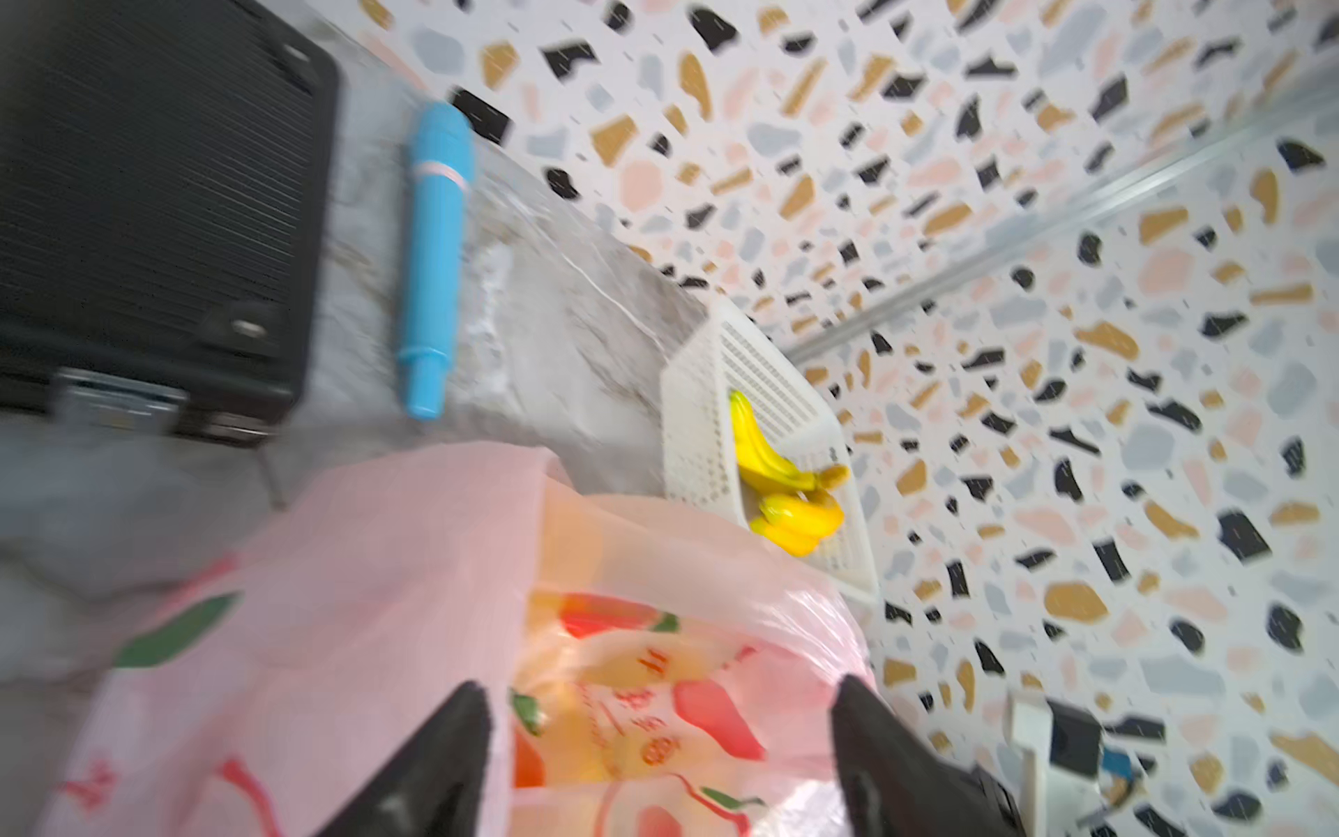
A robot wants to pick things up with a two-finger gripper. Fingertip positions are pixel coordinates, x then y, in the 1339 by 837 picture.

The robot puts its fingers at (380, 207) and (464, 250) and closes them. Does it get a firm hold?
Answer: Yes

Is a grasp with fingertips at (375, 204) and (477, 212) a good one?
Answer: Yes

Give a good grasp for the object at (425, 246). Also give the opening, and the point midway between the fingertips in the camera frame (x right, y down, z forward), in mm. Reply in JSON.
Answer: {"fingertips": [[365, 233], [471, 279]], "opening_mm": 72, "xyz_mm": [-165, -114, 324]}

